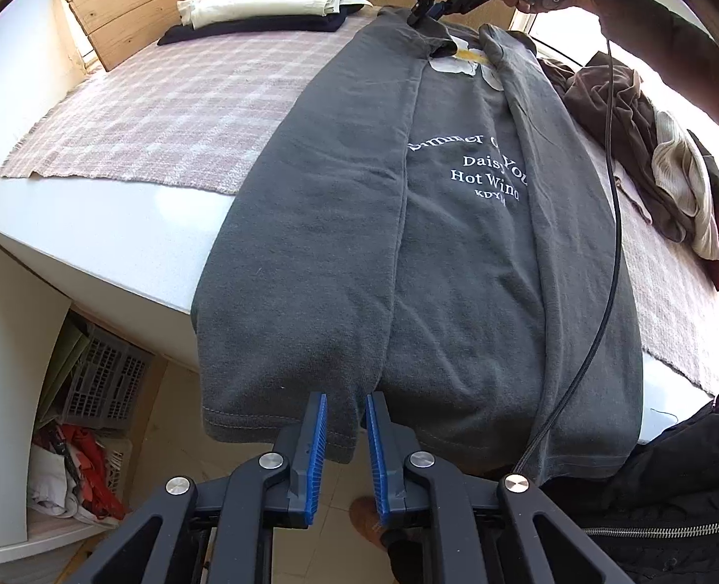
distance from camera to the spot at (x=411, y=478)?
68 millimeters, roughly.
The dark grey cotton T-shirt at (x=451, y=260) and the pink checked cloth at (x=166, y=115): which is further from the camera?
The pink checked cloth sits farther back.
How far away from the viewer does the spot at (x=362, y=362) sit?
Maybe 118 millimeters.
